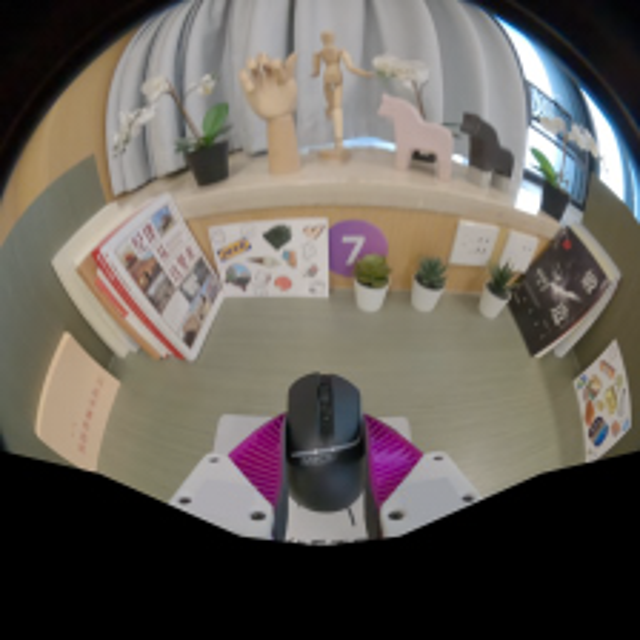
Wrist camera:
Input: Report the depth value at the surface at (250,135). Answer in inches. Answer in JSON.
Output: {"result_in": 19.0}
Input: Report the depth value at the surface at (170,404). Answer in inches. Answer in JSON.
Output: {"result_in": 12.7}
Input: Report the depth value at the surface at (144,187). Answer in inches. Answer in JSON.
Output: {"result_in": 22.4}
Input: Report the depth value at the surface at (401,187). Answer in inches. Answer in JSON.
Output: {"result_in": 12.5}
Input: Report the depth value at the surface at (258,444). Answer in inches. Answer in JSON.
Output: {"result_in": 4.4}
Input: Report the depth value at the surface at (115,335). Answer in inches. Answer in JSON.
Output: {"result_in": 13.8}
